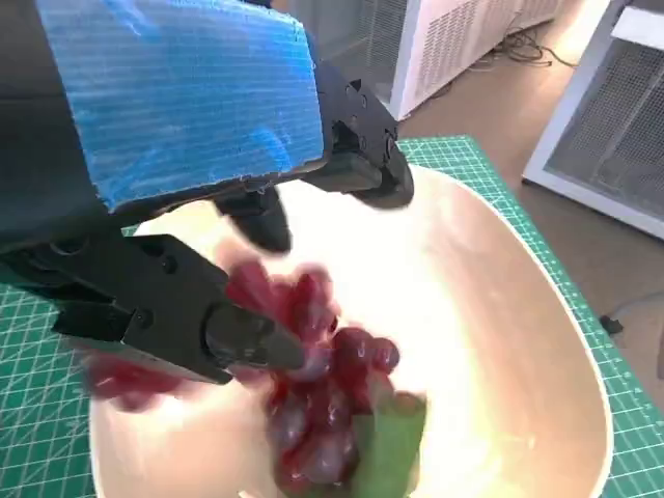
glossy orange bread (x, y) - no glossy orange bread in view
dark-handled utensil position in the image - not in this picture
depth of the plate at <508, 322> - 0.243 metres
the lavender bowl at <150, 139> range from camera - not found
